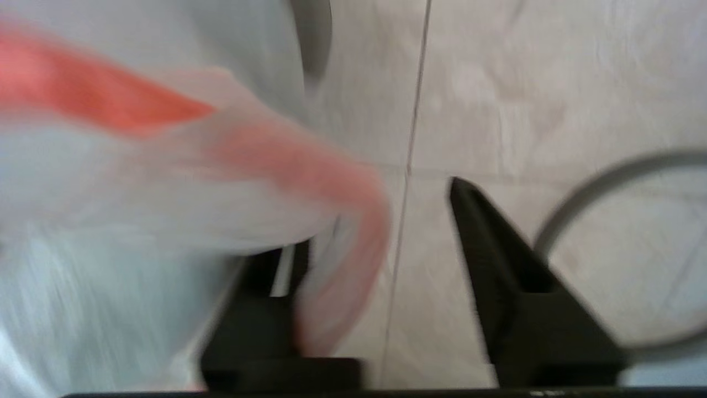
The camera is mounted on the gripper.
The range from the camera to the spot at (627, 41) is 269 mm.
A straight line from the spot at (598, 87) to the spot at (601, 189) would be 96 mm long.
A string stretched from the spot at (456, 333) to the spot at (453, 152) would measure 221 mm.
